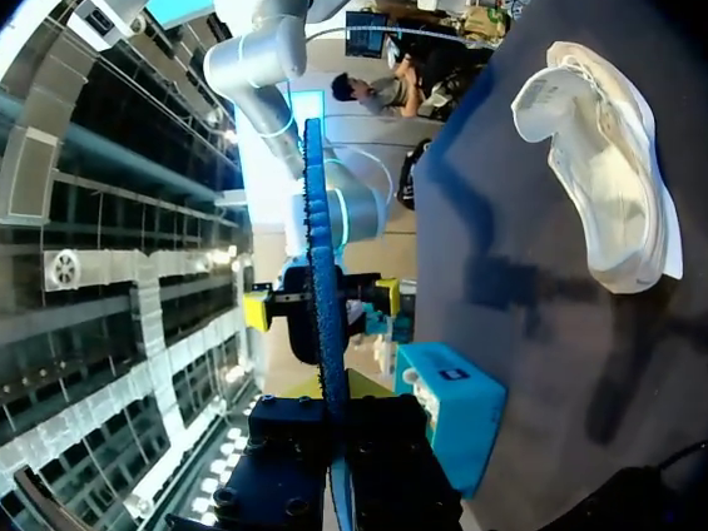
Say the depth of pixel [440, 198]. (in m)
0.768 m
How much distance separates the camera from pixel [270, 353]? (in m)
2.640 m
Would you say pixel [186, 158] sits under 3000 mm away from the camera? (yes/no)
no
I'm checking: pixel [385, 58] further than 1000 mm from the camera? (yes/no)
yes
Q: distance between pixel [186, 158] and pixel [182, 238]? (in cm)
195.6 cm
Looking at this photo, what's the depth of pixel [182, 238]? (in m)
5.352 m
